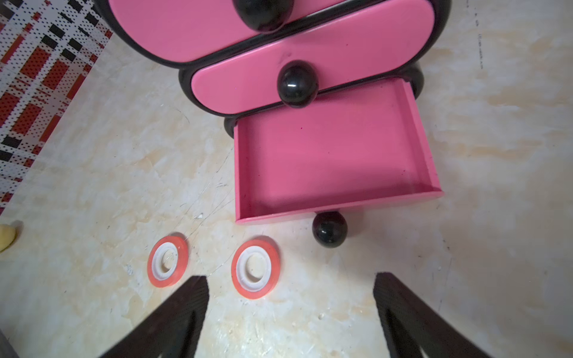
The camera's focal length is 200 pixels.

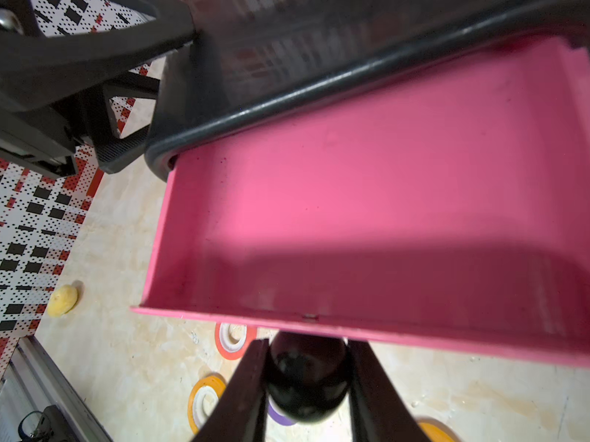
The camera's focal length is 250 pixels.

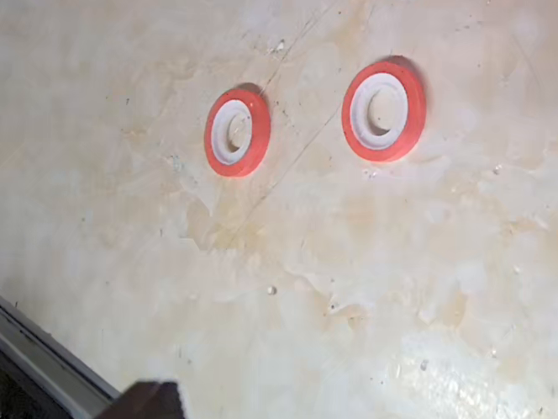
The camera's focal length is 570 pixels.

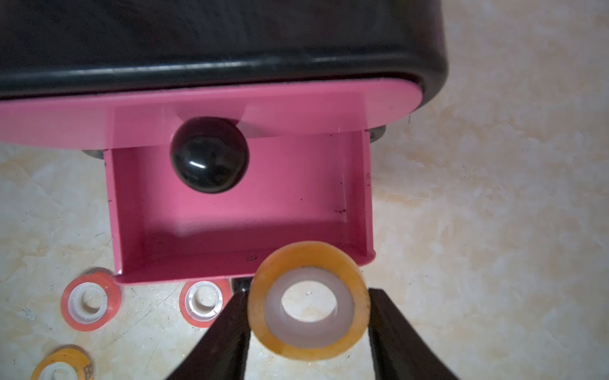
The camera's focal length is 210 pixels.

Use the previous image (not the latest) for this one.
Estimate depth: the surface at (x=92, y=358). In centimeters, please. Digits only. 50.3
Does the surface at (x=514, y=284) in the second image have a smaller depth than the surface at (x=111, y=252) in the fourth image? Yes
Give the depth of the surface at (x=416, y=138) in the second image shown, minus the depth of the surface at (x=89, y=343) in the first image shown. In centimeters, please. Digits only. -14.6
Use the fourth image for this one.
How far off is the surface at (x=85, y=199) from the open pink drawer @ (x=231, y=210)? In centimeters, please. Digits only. 19.6
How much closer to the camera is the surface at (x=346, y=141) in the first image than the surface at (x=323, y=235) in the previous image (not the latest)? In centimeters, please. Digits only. 13.3
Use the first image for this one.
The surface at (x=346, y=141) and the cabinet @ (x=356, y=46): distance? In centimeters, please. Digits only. 9.0
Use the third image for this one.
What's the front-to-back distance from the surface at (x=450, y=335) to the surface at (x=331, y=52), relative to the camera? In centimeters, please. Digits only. 6.1
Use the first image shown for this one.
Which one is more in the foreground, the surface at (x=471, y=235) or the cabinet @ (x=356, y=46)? cabinet @ (x=356, y=46)
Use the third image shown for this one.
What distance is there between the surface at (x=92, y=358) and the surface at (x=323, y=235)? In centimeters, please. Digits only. 23.9
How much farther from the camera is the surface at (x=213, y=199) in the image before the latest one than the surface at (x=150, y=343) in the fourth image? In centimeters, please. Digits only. 18.2
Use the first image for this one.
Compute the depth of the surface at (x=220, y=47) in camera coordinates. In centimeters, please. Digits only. 13.2
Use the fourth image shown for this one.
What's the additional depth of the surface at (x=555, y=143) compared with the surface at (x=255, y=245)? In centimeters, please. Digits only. 9.1
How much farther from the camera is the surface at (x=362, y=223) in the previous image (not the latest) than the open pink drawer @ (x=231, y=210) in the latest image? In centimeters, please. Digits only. 14.8
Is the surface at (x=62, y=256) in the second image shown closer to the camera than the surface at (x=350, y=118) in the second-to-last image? No
